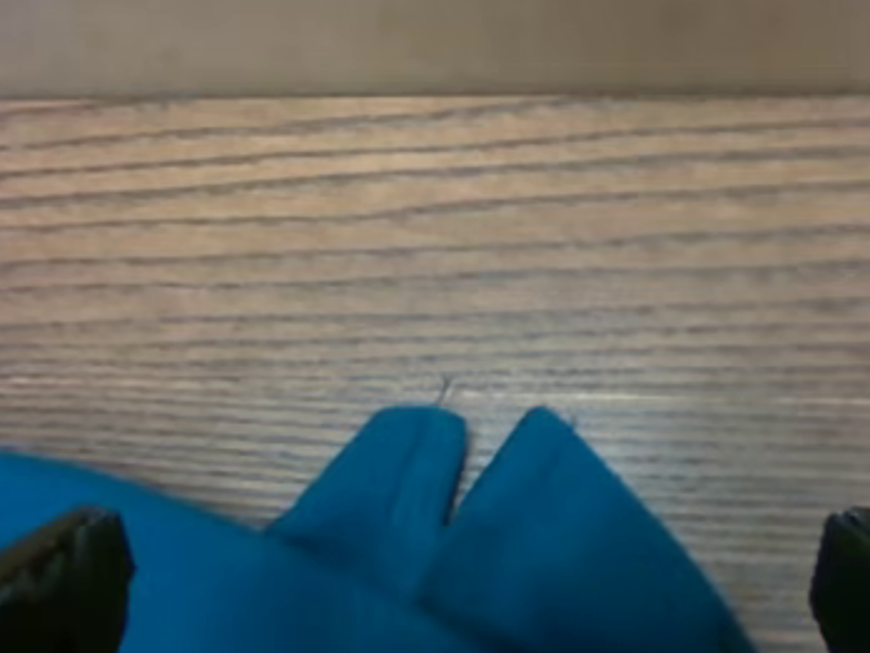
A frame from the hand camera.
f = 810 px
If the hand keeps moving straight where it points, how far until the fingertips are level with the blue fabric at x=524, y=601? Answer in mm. around 38 mm
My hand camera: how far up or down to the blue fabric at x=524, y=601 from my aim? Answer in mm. down 50 mm
